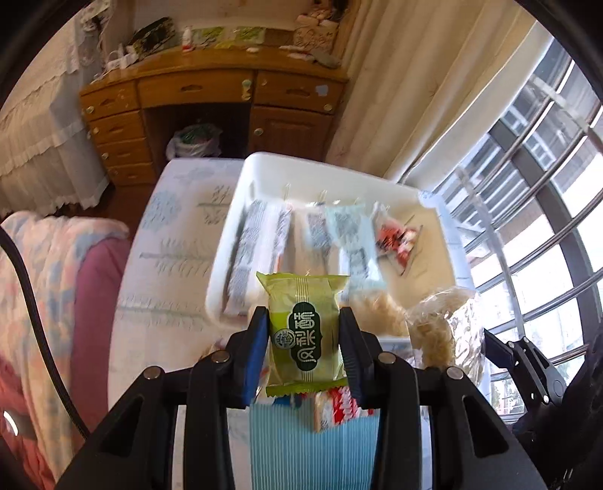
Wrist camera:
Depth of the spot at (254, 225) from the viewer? 12.1 in
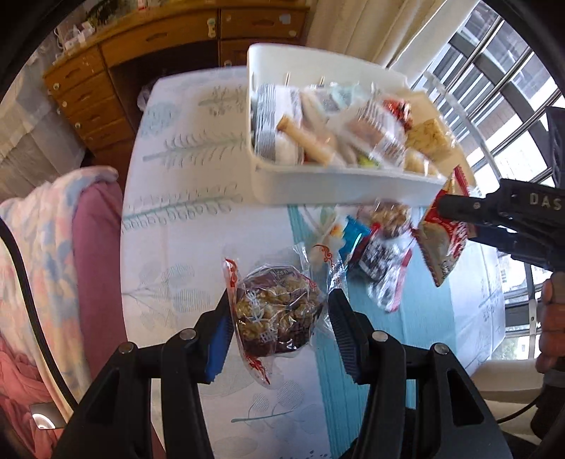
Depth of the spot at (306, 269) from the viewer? 5.1 in
